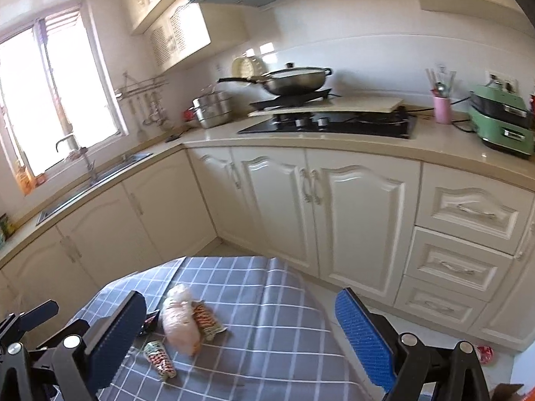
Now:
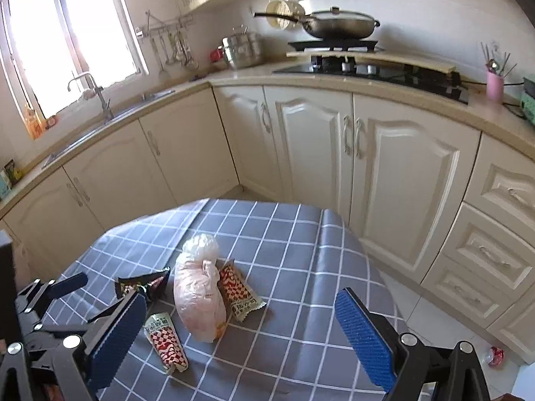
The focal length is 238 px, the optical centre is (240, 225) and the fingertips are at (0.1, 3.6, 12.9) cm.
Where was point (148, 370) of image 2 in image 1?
[148, 380]
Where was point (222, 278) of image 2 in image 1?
[196, 313]
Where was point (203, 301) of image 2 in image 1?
[182, 326]
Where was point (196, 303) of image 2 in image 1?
[177, 327]
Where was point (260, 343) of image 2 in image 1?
[224, 354]
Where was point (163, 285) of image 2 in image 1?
[155, 321]
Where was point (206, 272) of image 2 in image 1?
[184, 309]
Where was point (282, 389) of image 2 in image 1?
[240, 383]
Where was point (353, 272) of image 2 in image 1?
[290, 302]
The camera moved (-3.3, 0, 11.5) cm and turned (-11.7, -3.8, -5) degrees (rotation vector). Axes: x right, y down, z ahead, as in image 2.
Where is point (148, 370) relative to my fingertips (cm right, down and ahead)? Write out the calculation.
In image 1: (148, 380)
Lens distortion: too large to triangulate
Estimated depth ≈ 20.2 cm
Right of the camera ≈ -9.8 cm
Down from the camera ≈ 15.4 cm
From the fingertips = (right, down, depth) - fingertips = (-9.8, 15.4, 20.2) - (0.1, 3.6, 12.9) = (-9.9, 11.8, 7.3) cm
Would the fingertips close on that exact spot? no
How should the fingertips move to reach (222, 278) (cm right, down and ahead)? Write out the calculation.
In image 1: (196, 313)
Lens distortion: too large to triangulate
Estimated depth ≈ 25.7 cm
Right of the camera = (x - centre x) * depth / focal length = (222 - 240) * 25.7 / 238 = -1.9 cm
Down from the camera = (y - centre y) * depth / focal length = (278 - 225) * 25.7 / 238 = 5.7 cm
From the fingertips = (right, down, depth) - fingertips = (-1.9, 5.7, 25.7) - (0.1, 3.6, 12.9) = (-2.0, 2.1, 12.8) cm
Would the fingertips close on that exact spot? no
